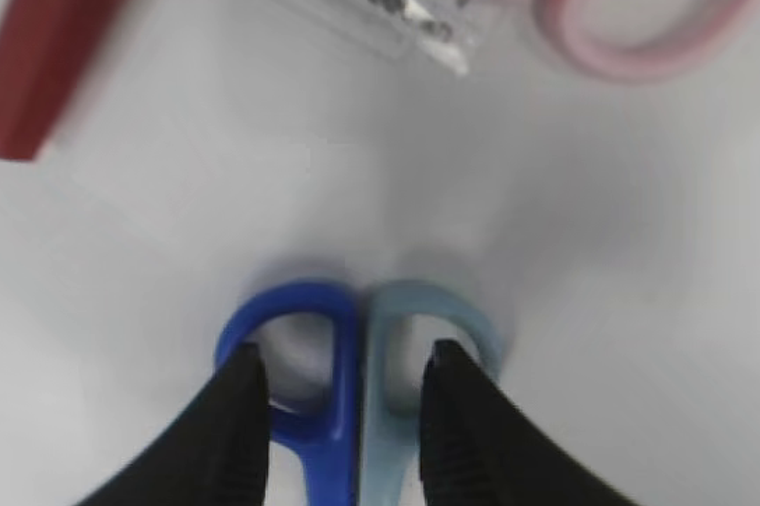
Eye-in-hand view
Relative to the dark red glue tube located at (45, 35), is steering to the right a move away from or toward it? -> away from
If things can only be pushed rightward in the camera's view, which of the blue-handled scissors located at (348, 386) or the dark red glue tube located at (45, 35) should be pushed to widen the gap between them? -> the blue-handled scissors
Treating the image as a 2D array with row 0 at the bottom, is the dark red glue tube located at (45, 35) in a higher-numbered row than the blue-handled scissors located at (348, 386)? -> yes
